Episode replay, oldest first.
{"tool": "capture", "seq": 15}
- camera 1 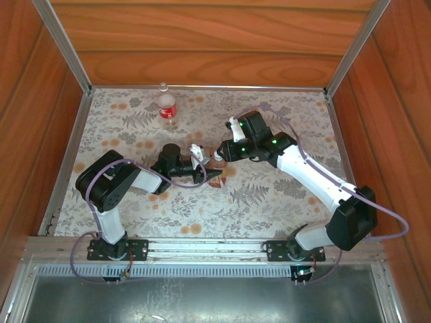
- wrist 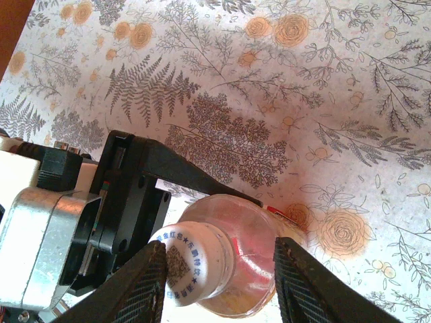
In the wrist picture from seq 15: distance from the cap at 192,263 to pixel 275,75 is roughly 247 millimetres
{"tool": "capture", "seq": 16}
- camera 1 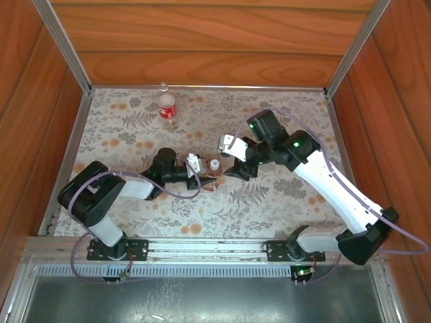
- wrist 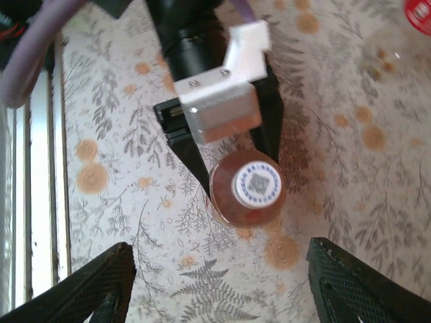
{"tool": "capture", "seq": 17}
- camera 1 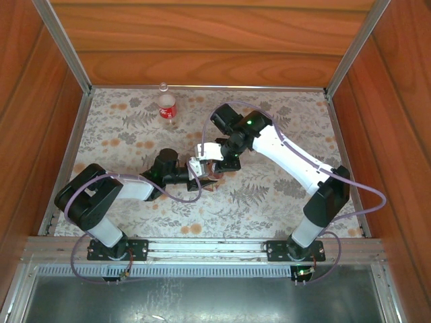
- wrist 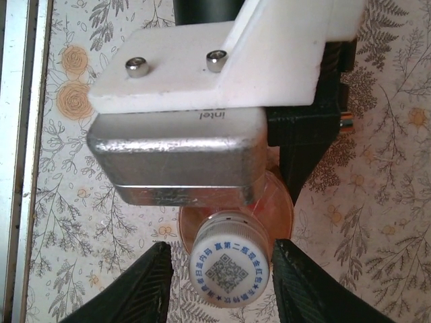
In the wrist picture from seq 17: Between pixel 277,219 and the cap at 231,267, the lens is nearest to the cap at 231,267.
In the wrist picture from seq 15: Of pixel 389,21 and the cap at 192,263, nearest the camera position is the cap at 192,263.
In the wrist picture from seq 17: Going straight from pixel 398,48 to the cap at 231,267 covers 306 millimetres.
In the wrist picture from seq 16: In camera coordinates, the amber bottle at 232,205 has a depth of 197 millimetres.
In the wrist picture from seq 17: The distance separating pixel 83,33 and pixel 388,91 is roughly 324 millimetres.
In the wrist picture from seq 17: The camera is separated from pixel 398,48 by 274 millimetres.
